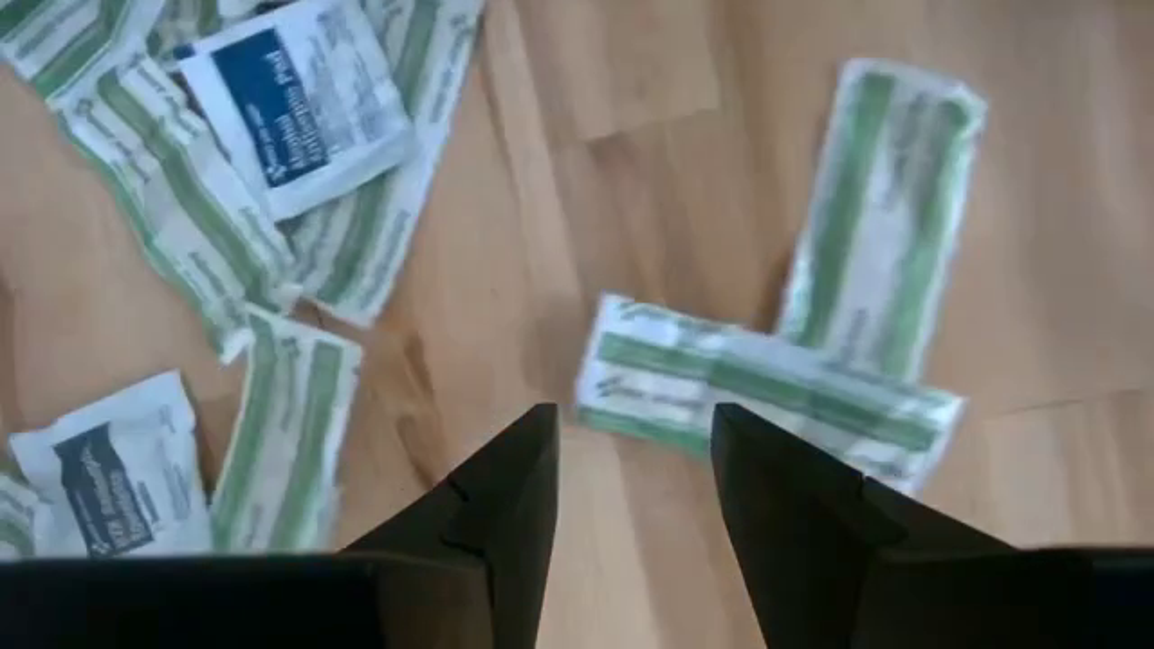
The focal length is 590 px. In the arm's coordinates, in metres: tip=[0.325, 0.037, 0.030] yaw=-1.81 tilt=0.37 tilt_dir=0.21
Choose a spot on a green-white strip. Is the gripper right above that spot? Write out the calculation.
Green-white strip: pixel (767, 386)
Going straight down, the gripper lands at: (656, 394)
Offset right in the picture ≈ 0.027 m
Offset up in the picture ≈ 0.003 m
Picture right, in the arm's axes = (cos(yaw), sin(yaw)) = (cos(-1.81), sin(-1.81)) = (-0.237, -0.972)
Picture up, in the arm's axes = (-sin(yaw), cos(yaw)) = (0.972, -0.237)
Move = offset right × picture right + offset up × picture up = 0.027 × (-0.237, -0.972) + 0.003 × (0.972, -0.237) = (-0.003, -0.027) m
Goal = tip + move = (0.325, 0.037) + (-0.003, -0.027) = (0.322, 0.010) m
Distance to move = √((-0.003)² + (-0.027)²) = 0.027 m
Lined up (within 0.02 m)? 0.027 ≥ 0.02, so no
